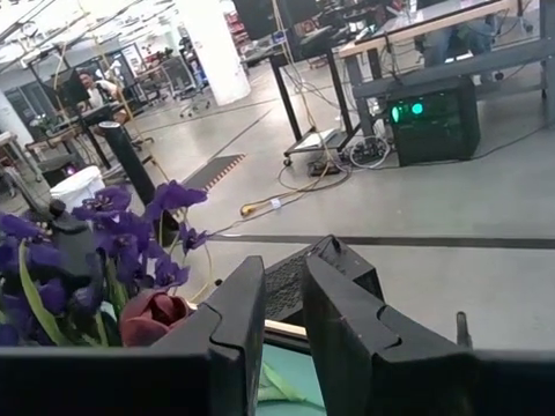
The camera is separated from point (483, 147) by 2.51 meters.
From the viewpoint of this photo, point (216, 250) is 2.40 meters away.
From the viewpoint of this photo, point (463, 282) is 1.63 meters away.
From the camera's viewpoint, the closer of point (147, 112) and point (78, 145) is point (78, 145).
